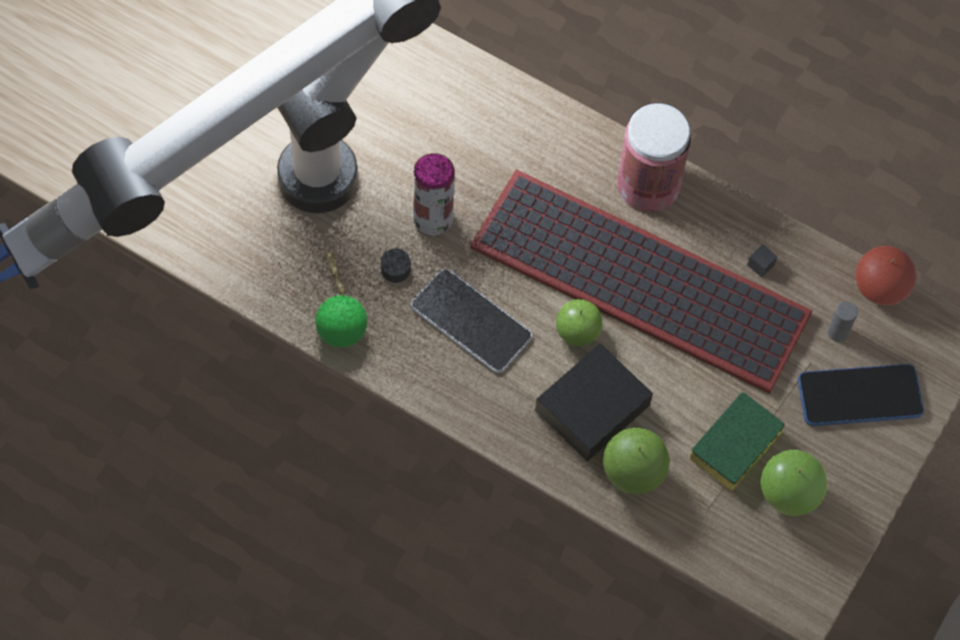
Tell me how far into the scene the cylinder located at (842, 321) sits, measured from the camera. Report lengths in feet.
The camera is 8.8 feet from the cylinder located at (842, 321).
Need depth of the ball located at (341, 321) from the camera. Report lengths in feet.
8.8 feet or so.
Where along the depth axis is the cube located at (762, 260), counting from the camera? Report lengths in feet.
I'd say 9.1 feet.
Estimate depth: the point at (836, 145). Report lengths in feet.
Maybe 12.9 feet.
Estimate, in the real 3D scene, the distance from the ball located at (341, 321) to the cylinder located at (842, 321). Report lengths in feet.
I'd say 2.1 feet.
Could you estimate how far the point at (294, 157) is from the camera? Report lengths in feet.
Its depth is about 9.0 feet.
